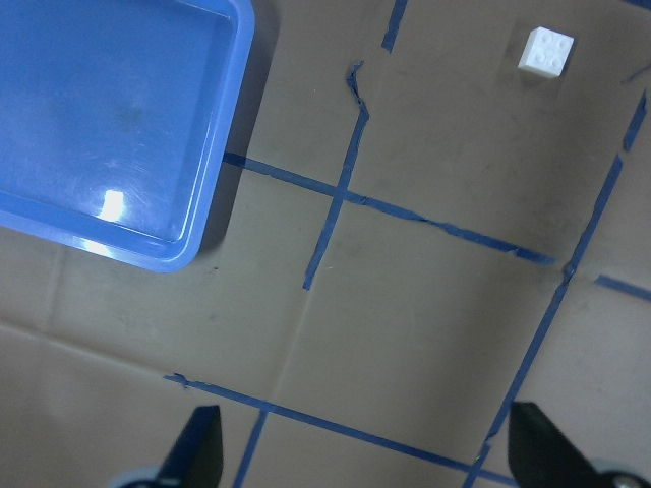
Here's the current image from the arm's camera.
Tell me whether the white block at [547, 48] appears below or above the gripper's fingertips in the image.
above
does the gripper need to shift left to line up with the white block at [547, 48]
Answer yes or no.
no
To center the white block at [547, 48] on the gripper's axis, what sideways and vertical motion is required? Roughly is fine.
right by 17 cm, up by 20 cm
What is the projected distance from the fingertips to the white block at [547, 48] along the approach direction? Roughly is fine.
26 cm
